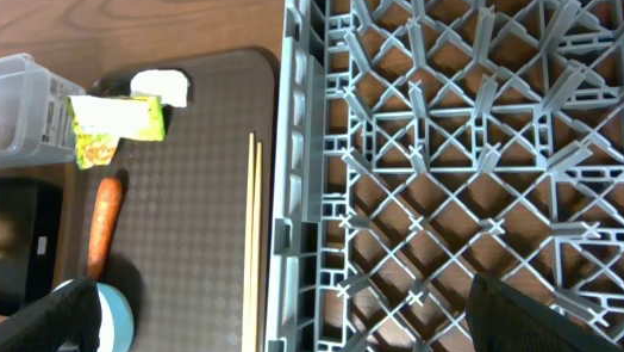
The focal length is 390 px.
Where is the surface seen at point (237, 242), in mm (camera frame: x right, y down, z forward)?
(-84, 74, 430)

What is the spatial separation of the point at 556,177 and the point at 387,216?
144mm

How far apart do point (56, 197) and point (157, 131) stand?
0.196 meters

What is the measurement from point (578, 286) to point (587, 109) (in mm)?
146

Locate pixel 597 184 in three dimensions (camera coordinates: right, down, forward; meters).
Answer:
(0.229, 0.006, 0.324)

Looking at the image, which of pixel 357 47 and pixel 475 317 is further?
pixel 357 47

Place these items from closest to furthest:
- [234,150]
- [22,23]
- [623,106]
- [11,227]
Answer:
[623,106]
[234,150]
[11,227]
[22,23]

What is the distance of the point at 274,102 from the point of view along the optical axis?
0.442 m

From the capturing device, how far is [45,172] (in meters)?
0.550

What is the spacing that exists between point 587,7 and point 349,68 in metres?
0.210

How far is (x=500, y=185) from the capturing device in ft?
1.152

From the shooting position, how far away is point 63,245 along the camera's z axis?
0.516 metres

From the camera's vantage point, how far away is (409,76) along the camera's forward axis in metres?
0.387

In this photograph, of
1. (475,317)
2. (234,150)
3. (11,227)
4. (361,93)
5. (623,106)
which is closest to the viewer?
(475,317)

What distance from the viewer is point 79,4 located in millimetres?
591

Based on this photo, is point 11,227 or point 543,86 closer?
point 543,86

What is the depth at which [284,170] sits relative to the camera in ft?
1.054

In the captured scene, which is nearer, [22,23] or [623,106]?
[623,106]

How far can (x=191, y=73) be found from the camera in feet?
1.596

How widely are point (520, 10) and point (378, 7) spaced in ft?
0.432

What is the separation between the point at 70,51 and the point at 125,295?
390 mm

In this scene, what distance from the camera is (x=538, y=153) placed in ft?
1.111

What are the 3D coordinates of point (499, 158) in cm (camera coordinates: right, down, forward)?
(15.6, -1.5, 33.2)
